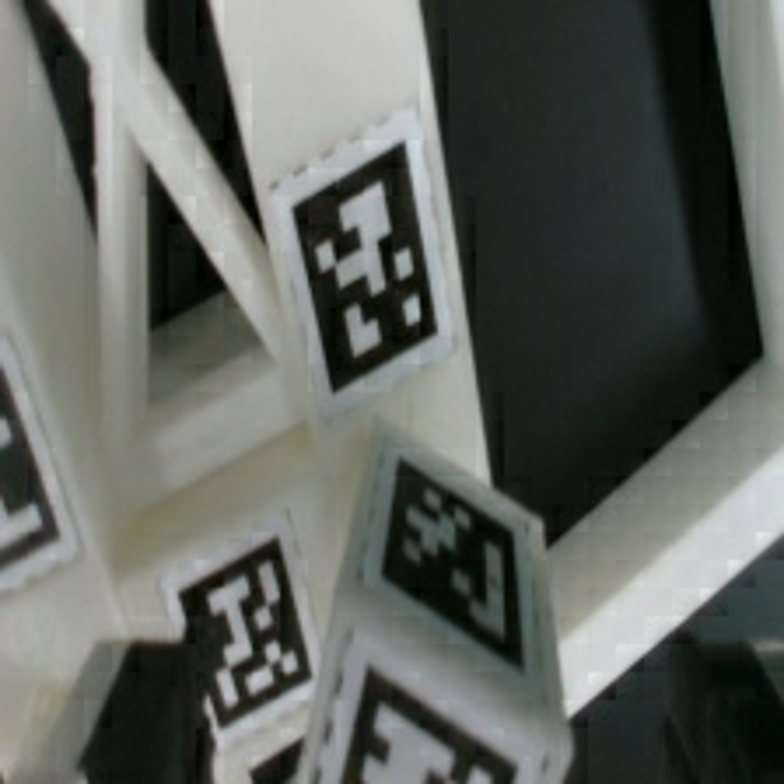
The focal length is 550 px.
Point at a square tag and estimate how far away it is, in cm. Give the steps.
Position in the image: (362, 250)
Opposite edges: (293, 273), (439, 250)
Apparent size = sqrt((439 - 293)^2 + (273 - 250)^2) = 148 px
Physical size ≈ 2.5 cm
Depth = focal length * physical size / apparent size = 550 * 2.5 / 148 = 9.3 cm
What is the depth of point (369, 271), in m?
0.097
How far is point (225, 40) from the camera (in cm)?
8.6
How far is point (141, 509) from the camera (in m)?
0.111
